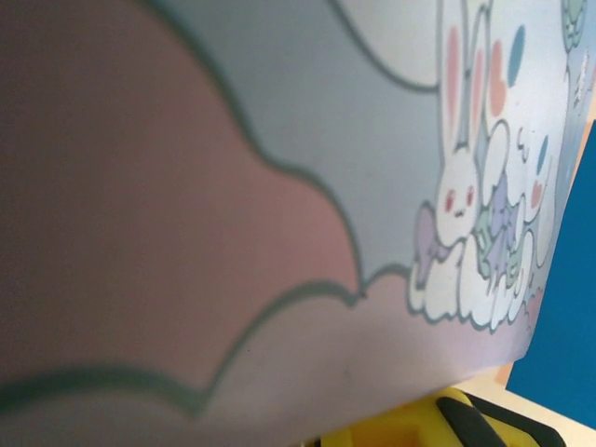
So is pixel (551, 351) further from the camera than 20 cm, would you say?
Yes
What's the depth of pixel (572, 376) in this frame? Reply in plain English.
Somewhere near 52 cm.
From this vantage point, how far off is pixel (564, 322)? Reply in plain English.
About 53 cm from the camera.
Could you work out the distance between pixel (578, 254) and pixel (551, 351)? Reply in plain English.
Roughly 15 cm.
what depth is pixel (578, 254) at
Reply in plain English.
Around 52 cm.
